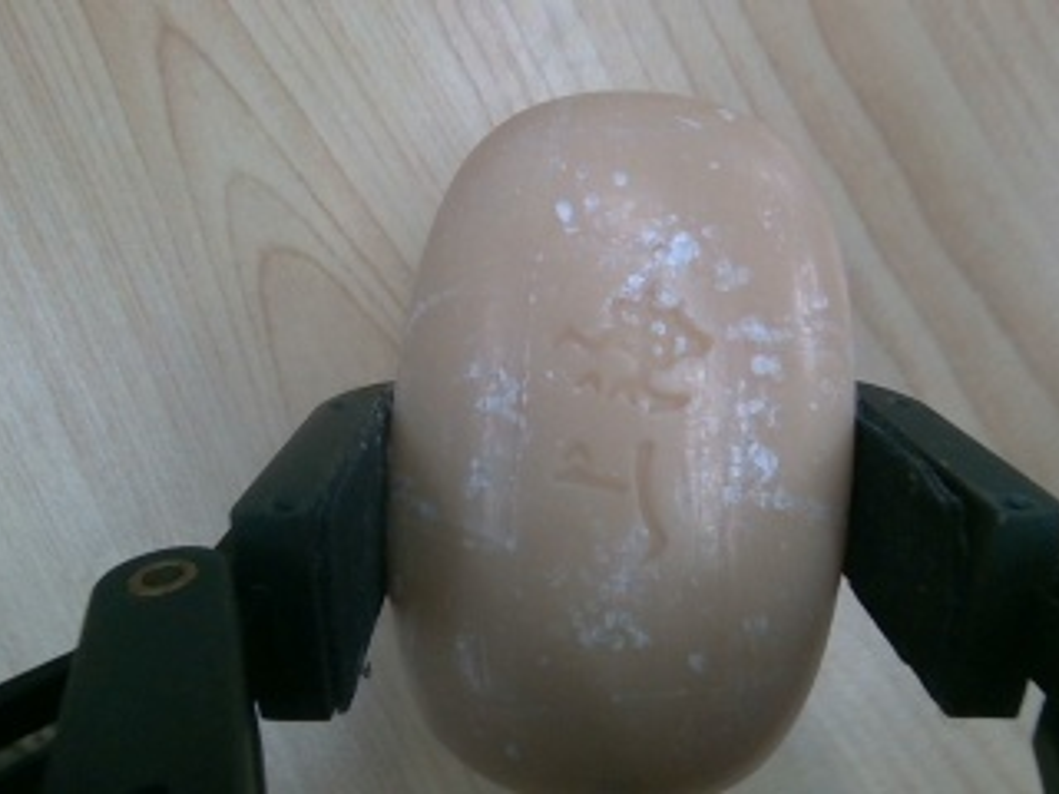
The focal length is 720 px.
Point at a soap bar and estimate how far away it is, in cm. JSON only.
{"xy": [620, 431], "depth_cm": 7.0}
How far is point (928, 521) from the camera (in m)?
0.073
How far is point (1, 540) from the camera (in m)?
0.122
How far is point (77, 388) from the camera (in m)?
0.125
